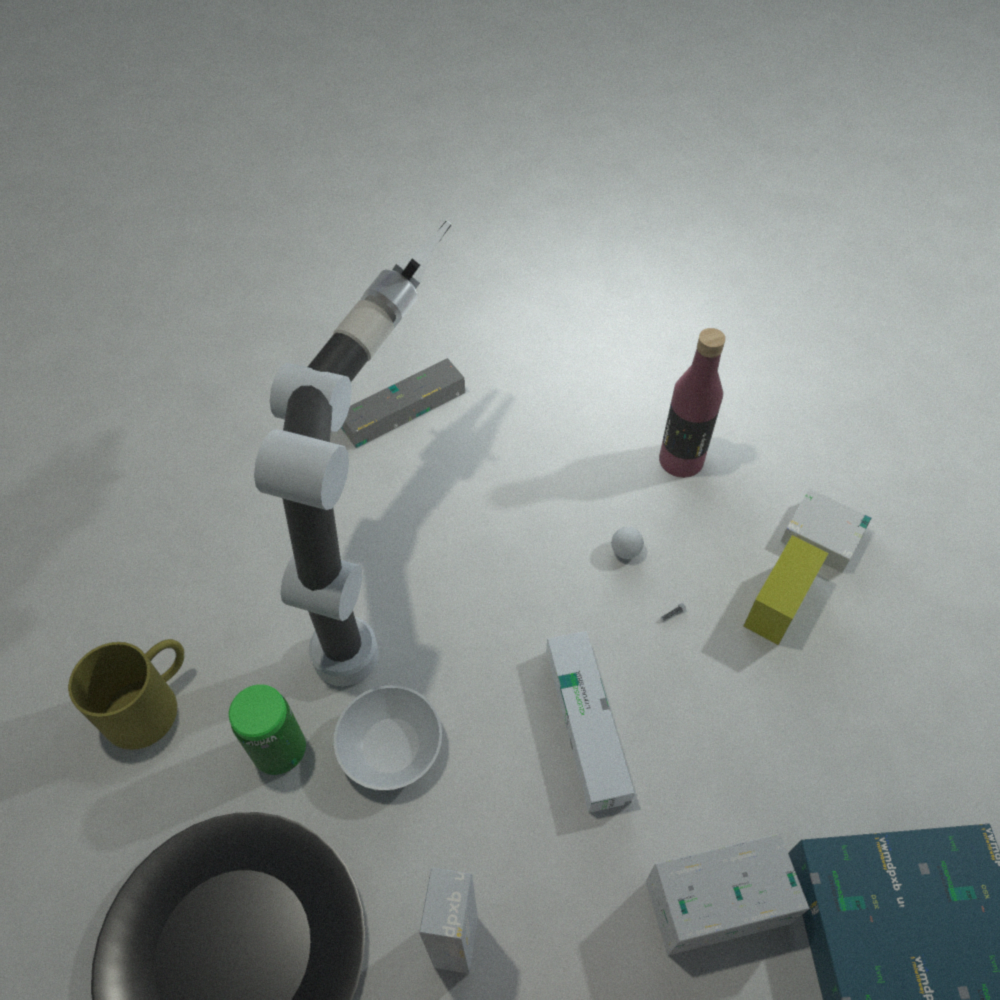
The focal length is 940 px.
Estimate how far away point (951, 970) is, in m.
0.857
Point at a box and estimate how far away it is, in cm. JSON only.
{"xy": [725, 893], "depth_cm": 87.8}
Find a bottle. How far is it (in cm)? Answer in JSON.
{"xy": [694, 409], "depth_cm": 112.7}
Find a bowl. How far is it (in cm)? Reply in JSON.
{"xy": [387, 737], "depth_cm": 104.0}
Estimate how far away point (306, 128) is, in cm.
167.7
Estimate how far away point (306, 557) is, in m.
0.889
